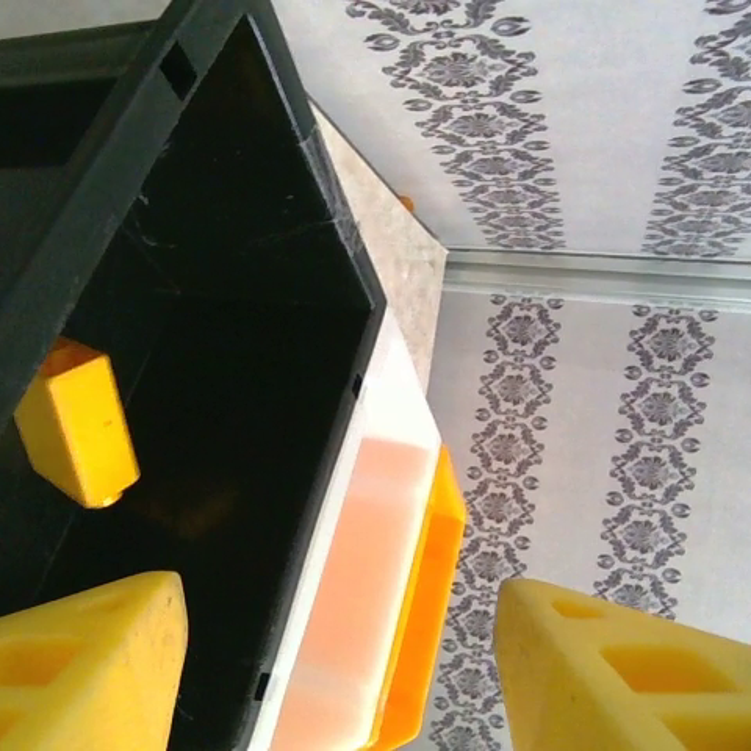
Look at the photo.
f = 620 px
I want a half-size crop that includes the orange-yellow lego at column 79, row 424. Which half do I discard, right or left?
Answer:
Right.
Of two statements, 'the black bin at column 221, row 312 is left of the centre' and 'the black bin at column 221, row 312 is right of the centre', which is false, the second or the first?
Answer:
The second.
